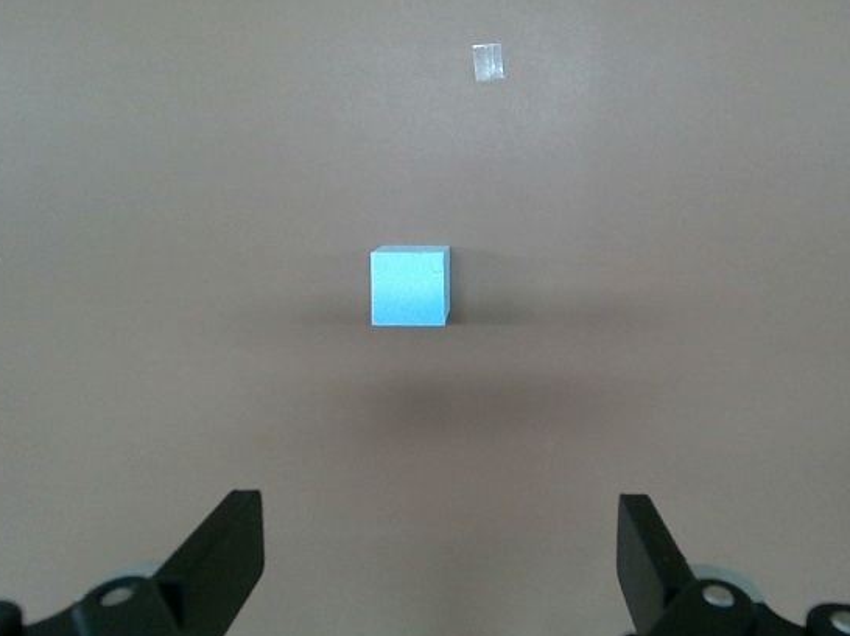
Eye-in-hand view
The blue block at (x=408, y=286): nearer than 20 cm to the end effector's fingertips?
no
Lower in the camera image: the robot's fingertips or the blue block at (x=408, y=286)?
the robot's fingertips
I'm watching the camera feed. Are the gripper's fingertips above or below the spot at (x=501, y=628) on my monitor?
above
